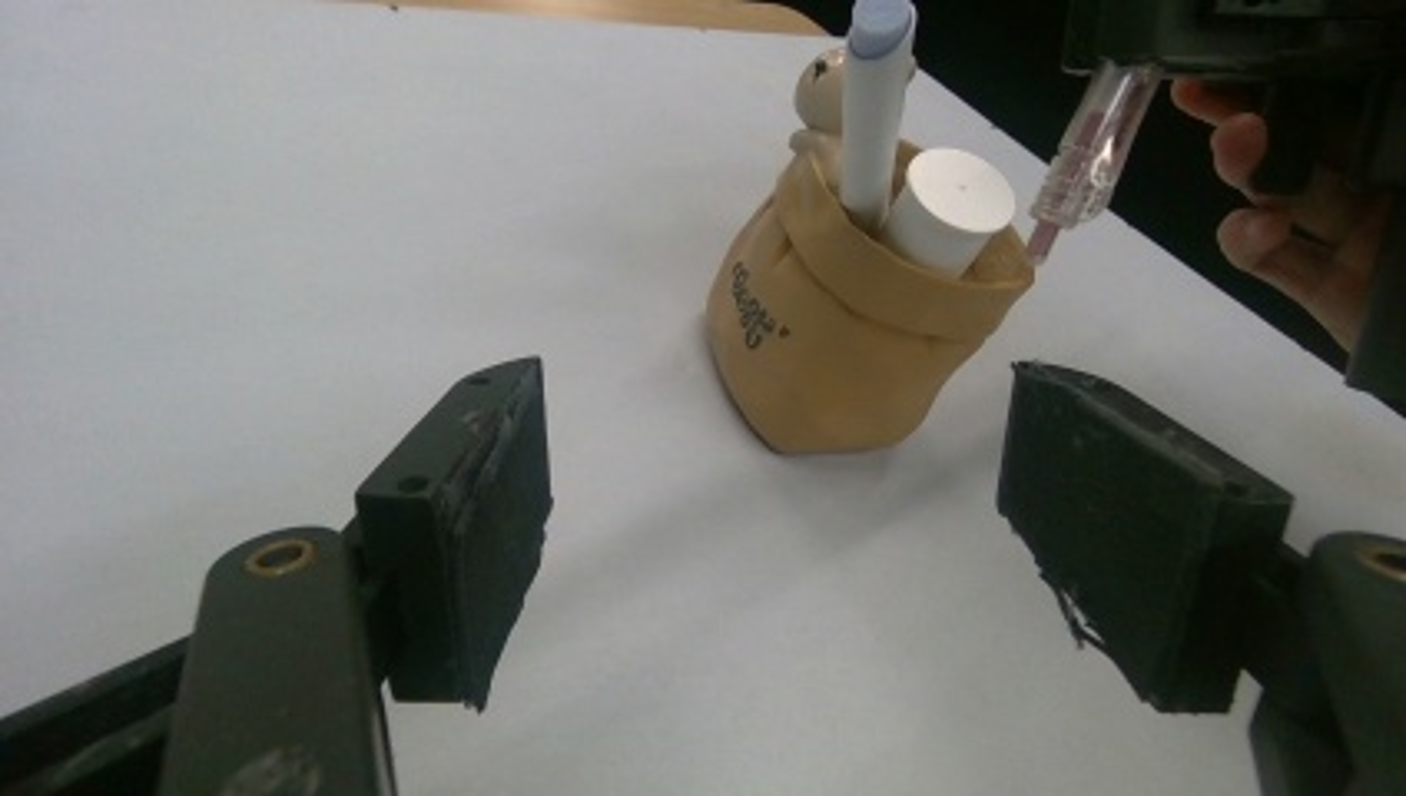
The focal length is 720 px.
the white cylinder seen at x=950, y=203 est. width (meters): 0.024
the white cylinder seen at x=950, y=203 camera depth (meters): 0.165
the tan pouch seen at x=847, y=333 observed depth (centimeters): 19.1
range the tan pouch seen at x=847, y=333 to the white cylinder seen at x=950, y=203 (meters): 0.042
